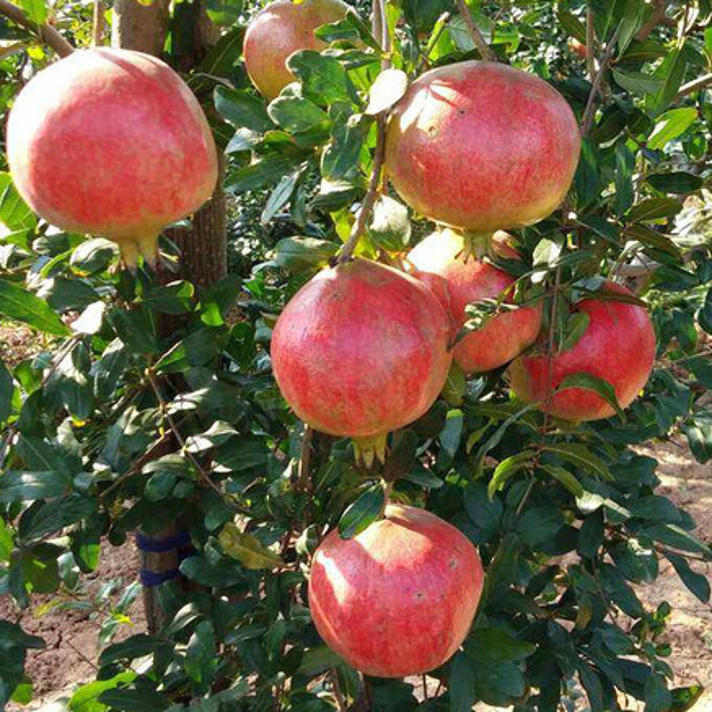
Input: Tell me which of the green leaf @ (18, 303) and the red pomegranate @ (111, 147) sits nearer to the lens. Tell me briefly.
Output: the red pomegranate
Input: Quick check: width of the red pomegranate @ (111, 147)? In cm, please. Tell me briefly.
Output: 9.2 centimeters or so.
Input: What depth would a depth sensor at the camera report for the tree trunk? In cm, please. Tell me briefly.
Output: Approximately 102.6 centimeters.
